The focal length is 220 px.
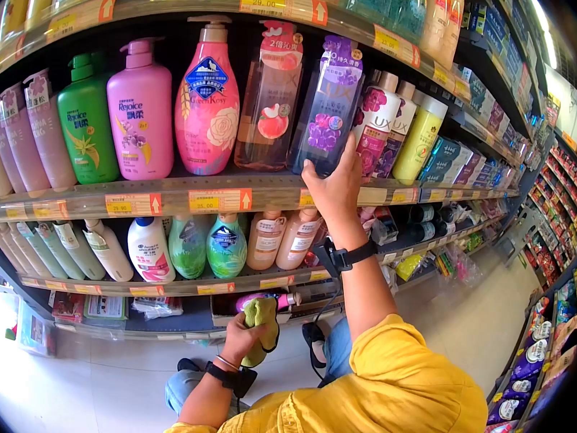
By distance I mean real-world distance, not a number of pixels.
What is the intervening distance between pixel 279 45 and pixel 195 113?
5.61 inches

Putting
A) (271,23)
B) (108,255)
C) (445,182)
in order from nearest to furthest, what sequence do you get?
1. (271,23)
2. (108,255)
3. (445,182)

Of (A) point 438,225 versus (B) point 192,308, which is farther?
(A) point 438,225

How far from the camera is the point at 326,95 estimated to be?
273mm

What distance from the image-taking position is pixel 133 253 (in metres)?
0.354

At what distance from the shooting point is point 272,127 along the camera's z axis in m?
0.302

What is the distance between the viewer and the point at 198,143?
271mm

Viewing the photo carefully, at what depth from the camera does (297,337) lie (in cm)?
86.1

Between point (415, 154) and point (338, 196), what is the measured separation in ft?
0.803

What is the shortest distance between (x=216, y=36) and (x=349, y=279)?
1.282ft

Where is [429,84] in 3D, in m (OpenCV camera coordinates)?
(0.360, -0.316, 0.391)

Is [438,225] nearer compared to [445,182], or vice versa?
[445,182]

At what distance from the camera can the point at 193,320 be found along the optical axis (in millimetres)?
639

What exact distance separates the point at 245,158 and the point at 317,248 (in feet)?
0.640

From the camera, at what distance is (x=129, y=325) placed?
553mm

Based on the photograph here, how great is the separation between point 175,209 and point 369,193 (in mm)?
378

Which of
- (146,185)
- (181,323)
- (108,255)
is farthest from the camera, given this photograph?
(146,185)

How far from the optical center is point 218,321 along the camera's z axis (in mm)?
585

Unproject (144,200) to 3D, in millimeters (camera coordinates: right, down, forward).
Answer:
(-205, -21, 267)

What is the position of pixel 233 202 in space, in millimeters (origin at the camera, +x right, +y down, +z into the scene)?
(-82, -21, 321)

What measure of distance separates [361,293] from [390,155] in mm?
272

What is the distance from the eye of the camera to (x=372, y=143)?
0.350m

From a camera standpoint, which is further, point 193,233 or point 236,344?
point 193,233
